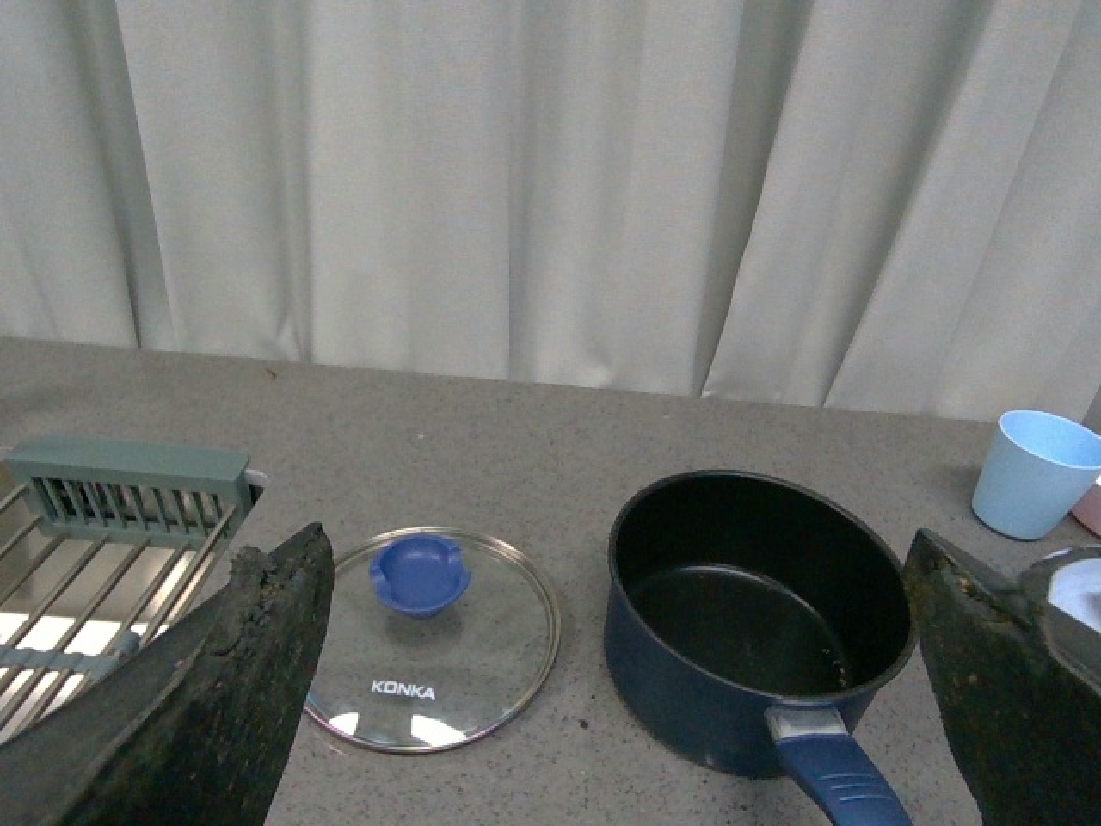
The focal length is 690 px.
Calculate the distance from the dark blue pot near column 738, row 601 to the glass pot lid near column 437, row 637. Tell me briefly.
Just about 20.3 cm.
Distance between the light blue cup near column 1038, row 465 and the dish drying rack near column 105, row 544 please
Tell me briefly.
Close to 76.2 cm.
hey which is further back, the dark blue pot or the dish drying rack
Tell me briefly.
The dish drying rack, by depth.
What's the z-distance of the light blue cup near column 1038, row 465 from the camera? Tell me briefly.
Depth: 51.2 cm.
